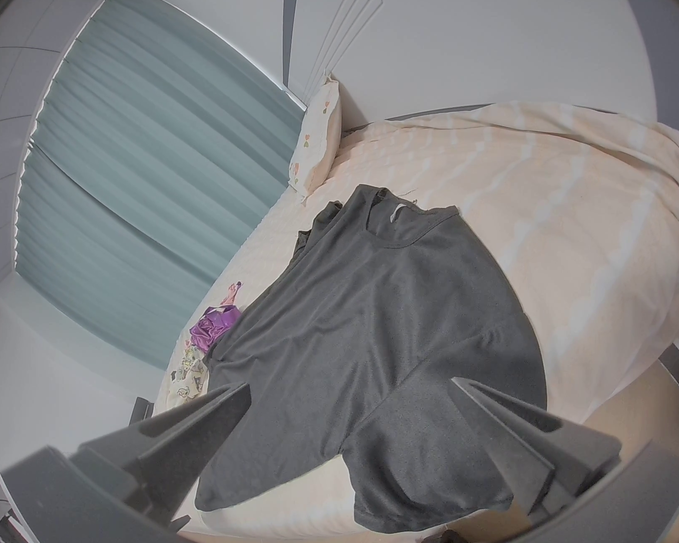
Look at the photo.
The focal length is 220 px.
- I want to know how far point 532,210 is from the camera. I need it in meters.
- Its depth is about 0.155 m.
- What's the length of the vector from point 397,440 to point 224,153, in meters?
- 1.816 m
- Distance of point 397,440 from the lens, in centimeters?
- Its depth is about 13.8 cm.
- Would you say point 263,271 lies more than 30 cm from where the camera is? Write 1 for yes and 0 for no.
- 1
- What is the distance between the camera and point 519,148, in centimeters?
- I'd say 19.6 cm.
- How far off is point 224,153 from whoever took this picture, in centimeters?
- Around 136.9 cm.
